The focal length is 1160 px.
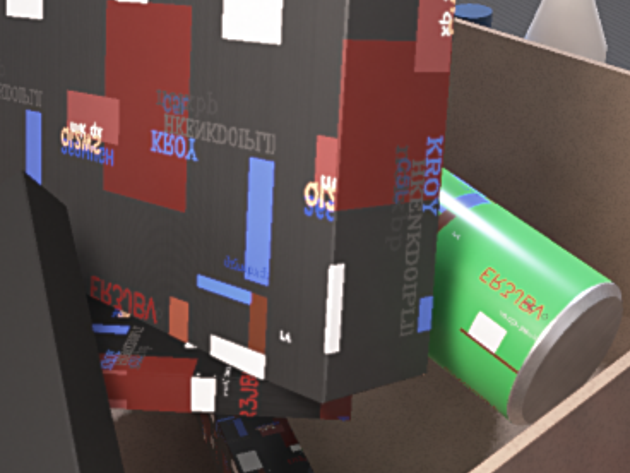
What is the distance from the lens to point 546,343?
18.26 inches

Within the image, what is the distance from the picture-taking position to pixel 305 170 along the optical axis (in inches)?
16.49

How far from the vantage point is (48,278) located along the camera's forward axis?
427 millimetres

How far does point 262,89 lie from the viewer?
431 millimetres

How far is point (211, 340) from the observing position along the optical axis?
1.541 ft

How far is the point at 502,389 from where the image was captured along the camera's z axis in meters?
0.476

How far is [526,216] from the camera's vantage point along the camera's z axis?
31.65 inches
